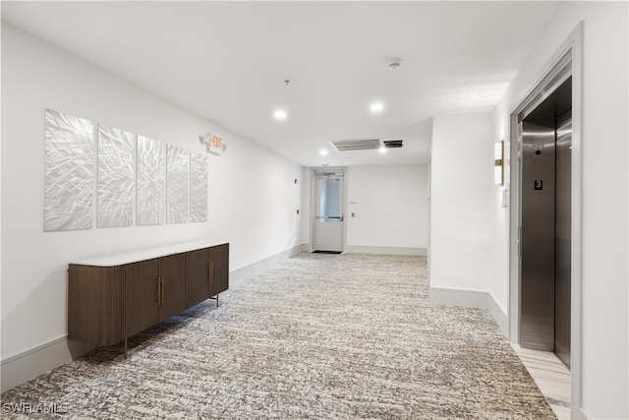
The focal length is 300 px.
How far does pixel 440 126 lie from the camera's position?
4.14m

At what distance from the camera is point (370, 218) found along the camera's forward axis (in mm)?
8766

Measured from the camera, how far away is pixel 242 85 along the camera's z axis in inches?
125

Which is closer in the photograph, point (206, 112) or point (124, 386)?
point (124, 386)

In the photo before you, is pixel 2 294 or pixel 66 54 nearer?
pixel 2 294

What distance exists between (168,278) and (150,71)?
2.01 meters

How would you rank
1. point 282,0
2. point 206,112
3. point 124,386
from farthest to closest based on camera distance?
point 206,112
point 124,386
point 282,0

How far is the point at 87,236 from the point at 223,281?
1.70 meters

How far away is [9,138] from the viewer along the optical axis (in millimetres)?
2146

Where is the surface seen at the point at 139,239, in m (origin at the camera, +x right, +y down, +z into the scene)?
(-1.90, 0.32, 3.27)

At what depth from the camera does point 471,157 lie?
4023 mm

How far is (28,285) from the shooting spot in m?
2.28

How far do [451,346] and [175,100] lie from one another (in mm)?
4056

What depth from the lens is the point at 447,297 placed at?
4.16 meters

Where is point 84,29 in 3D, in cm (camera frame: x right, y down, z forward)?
(-169, -133, 222)

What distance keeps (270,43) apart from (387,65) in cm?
105

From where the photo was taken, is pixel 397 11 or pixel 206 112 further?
pixel 206 112

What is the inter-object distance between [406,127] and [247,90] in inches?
101

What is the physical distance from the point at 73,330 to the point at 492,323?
4.18 m

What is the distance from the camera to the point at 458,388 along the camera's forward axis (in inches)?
86.6

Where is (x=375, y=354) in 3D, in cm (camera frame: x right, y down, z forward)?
(55, 130, 271)

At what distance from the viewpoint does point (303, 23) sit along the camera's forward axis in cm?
211

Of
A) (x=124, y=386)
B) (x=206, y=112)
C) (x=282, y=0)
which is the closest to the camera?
(x=282, y=0)
